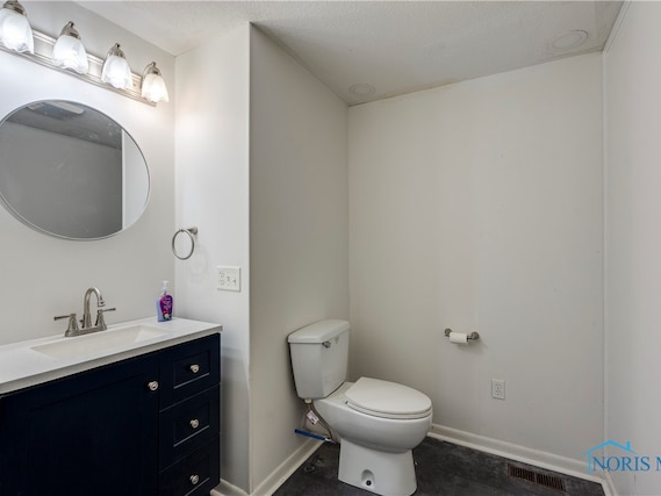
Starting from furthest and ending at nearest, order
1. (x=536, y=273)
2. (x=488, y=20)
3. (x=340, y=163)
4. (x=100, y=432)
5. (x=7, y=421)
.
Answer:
(x=340, y=163) > (x=536, y=273) > (x=488, y=20) > (x=100, y=432) > (x=7, y=421)

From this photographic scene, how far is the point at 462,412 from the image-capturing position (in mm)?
1988

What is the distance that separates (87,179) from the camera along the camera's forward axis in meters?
1.49

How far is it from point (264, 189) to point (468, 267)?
1.29m

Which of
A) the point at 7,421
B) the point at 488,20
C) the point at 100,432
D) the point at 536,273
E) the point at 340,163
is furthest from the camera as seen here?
the point at 340,163

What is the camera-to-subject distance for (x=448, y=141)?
2.03m

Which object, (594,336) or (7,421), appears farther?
(594,336)

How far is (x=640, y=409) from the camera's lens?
1.21 meters

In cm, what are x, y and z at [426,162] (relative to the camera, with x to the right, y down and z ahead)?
(63, -56, 211)

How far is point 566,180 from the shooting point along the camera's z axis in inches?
67.9

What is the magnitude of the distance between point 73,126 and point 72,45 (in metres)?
0.31

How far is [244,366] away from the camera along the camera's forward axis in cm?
154

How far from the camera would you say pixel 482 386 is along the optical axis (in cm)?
193

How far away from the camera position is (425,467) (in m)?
1.77

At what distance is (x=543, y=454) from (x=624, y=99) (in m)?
1.83

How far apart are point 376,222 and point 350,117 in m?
0.81

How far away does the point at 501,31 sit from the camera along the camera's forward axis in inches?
61.0

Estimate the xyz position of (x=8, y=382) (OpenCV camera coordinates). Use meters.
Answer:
(-0.85, 0.36, 0.89)

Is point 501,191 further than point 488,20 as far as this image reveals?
Yes

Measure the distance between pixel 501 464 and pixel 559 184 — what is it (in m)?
1.58

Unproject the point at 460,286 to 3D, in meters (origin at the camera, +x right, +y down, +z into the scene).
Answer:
(0.81, 0.24, 2.00)

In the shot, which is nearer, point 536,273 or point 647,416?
point 647,416

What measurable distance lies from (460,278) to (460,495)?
1.12 metres
